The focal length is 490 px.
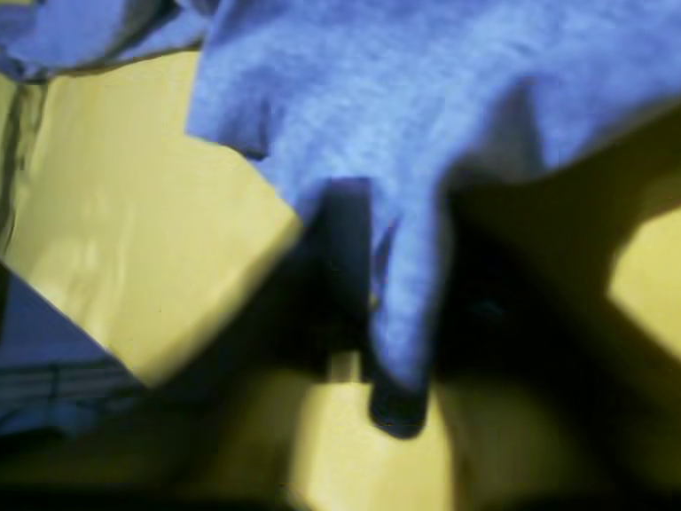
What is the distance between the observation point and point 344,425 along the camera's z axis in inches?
5.43

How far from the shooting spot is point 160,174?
245 millimetres

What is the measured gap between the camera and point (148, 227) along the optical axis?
0.255m

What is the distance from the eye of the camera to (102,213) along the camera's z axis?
31.2cm

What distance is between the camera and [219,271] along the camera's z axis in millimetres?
196

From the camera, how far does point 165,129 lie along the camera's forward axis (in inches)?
9.52

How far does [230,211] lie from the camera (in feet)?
0.628

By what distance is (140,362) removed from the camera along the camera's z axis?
25.5cm

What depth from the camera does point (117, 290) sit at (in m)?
0.286

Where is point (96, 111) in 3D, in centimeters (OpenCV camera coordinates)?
(-15.6, -9.3, 32.6)
